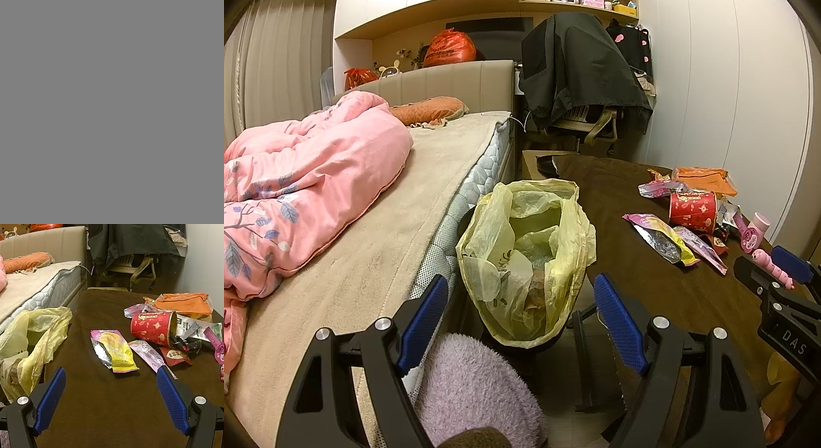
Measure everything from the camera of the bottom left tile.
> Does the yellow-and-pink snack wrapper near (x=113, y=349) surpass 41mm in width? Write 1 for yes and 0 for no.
1
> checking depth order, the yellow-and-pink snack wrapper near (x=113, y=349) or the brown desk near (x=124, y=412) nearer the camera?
The brown desk
